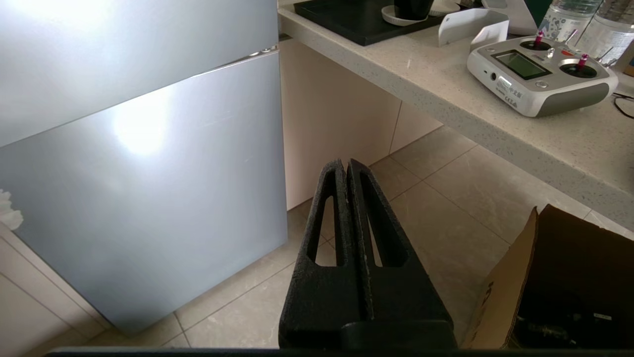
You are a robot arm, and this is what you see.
In this image, the depth of the cardboard box at pixel (554,287) is roughly 1061 mm.
In this image, the depth of point (88,84) is roughly 544 mm.
The camera sees point (174,150) at a depth of 717 mm.
Along the camera's viewing axis, point (291,73) is 899 mm out.
Measured in 3D, the distance from point (139,102) to the cardboard box at pixel (554,287) is 1319 mm.
The straight-line distance between point (230,304) and point (174,150) is 634 mm.
Of point (139,102) and point (432,137), nearest the camera position is point (139,102).
From point (291,73) to point (432,137) it is 1119 mm.
